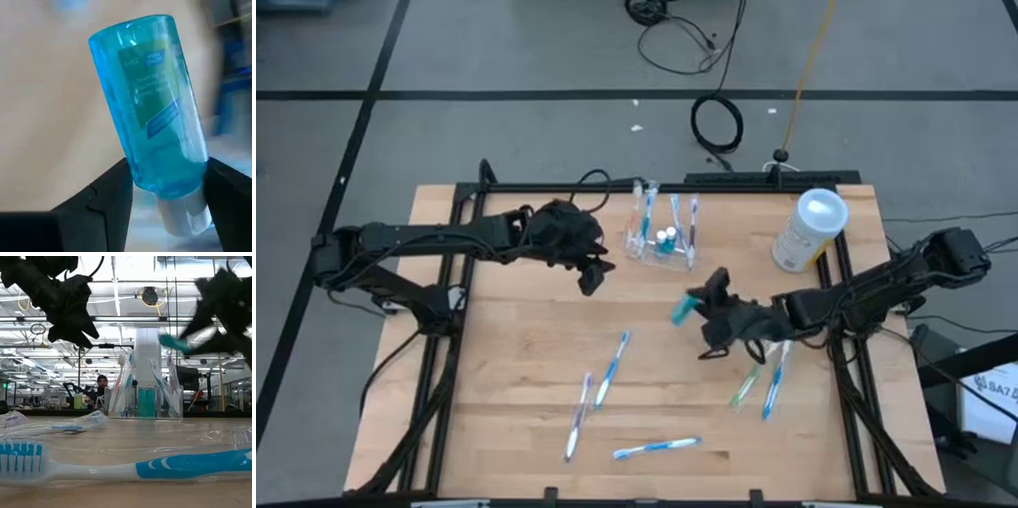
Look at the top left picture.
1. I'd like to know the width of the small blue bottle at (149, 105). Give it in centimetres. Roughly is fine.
3 centimetres
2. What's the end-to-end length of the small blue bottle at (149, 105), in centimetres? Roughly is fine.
9 centimetres
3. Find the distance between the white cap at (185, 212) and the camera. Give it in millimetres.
94 millimetres
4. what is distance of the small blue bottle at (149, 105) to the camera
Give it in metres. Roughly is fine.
0.08 metres
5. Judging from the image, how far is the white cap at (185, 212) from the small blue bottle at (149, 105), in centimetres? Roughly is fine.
5 centimetres
